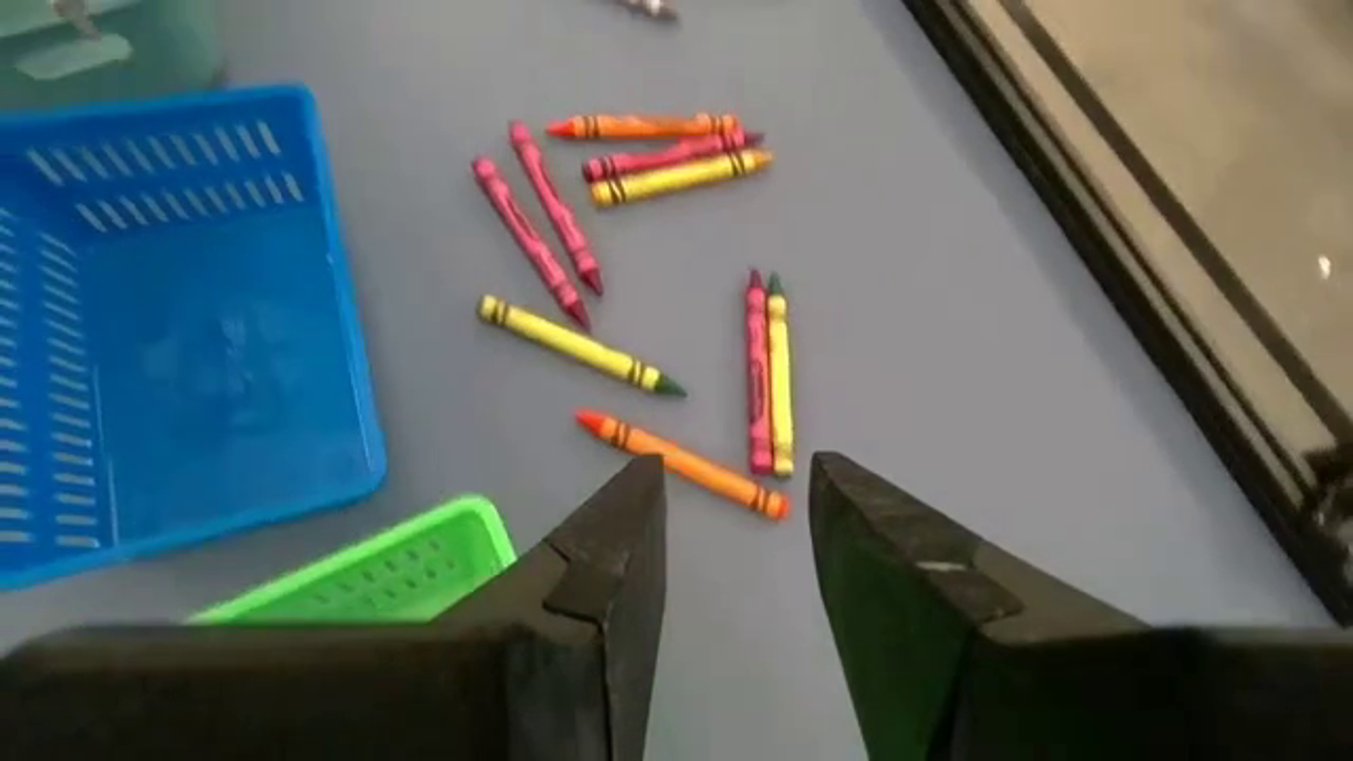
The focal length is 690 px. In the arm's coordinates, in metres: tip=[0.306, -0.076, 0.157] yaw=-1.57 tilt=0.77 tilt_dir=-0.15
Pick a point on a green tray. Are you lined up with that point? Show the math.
Green tray: pixel (381, 571)
Spot straight below the gripper: (642, 594)
Offset right in the image ~ -0.084 m
Offset up in the image ~ 0.002 m
Image right, in the arm's axes = (cos(yaw), sin(yaw)) = (cos(-1.57), sin(-1.57)) = (0.001, -1.000)
Image up, in the arm's axes = (-sin(yaw), cos(yaw)) = (1.000, 0.001)
Move = offset right * image right + offset up * image up = -0.084 * (0.001, -1.000) + 0.002 * (1.000, 0.001) = (0.002, 0.084) m
Goal = tip + move = (0.306, -0.076) + (0.002, 0.084) = (0.308, 0.008) m
Distance to move = sqrt(0.002**2 + 0.084**2) = 0.084 m
Lined up (within 0.02 m)? 0.084 >= 0.02, so no
